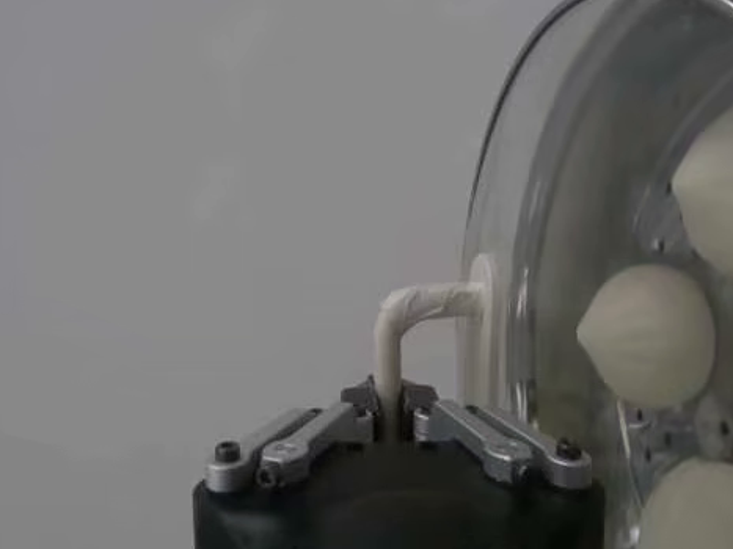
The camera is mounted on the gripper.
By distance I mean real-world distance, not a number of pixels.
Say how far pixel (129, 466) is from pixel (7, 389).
approximately 5.5 inches

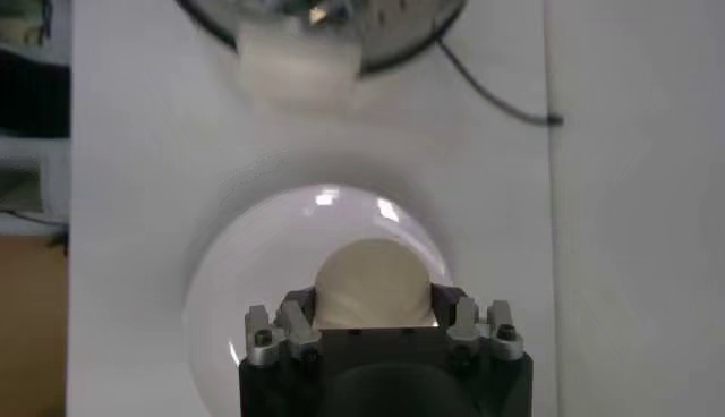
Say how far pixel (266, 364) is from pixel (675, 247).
approximately 16.1 inches

